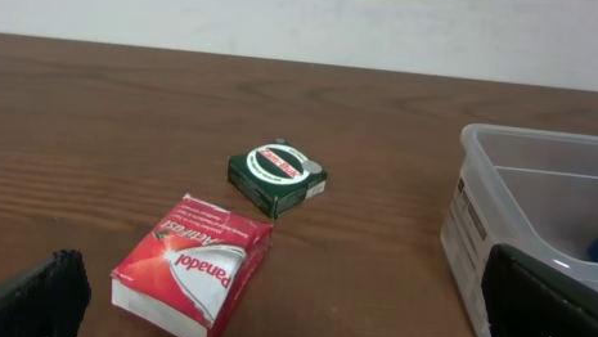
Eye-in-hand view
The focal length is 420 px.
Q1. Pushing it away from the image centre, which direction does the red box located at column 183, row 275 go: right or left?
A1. left

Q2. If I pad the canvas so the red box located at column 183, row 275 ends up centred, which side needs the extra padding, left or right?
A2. left

